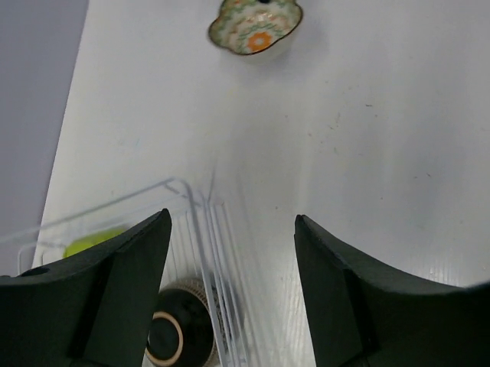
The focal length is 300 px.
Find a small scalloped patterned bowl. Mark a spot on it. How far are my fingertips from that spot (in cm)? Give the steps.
Where the fingertips would meet: pixel (231, 221), depth ≈ 14.9 cm
Small scalloped patterned bowl: pixel (256, 30), depth ≈ 33.7 cm
Ahead = object depth - fingertip depth = 33.7 - 14.9 = 18.8 cm
Right of the fingertips ≈ 2.0 cm
Down from the fingertips ≈ -19.4 cm
Straight-line distance = √(ahead² + right² + down²) = √(18.8² + 2.0² + (-19.4)²) = 27.1 cm
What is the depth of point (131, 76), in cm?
50.8
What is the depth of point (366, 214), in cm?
35.2
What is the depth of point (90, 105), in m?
0.527
